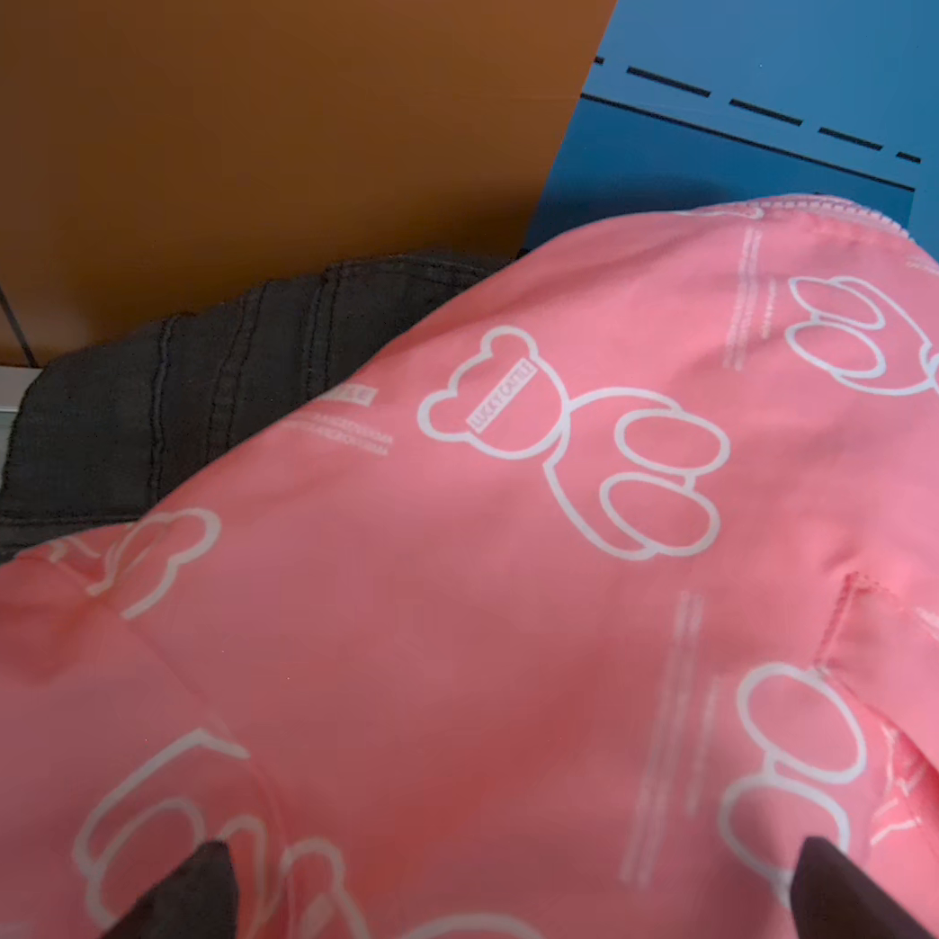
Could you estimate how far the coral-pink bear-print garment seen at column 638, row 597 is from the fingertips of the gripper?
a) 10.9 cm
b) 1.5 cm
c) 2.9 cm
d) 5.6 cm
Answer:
d
